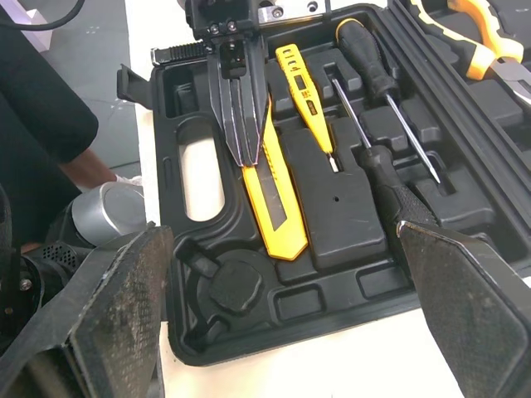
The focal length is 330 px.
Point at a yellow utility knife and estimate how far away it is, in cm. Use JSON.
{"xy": [268, 182], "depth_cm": 20.2}
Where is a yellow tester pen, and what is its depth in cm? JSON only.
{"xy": [303, 90], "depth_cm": 23.1}
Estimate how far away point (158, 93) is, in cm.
24.8
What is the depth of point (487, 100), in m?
0.192
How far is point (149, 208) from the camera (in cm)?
22.3
